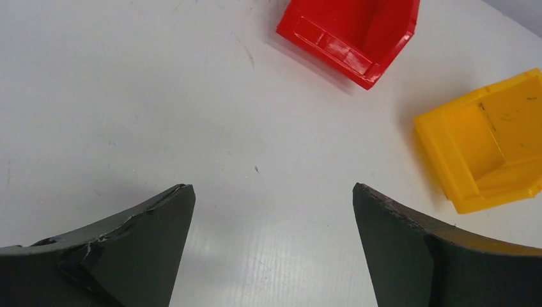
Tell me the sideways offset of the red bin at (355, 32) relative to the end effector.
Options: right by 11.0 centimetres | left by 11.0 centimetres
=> right by 11.0 centimetres
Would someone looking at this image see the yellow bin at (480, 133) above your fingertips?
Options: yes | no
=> yes
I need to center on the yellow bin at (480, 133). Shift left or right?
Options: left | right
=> right
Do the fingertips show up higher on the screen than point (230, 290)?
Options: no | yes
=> yes
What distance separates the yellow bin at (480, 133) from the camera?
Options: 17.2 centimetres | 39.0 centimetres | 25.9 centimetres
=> 39.0 centimetres
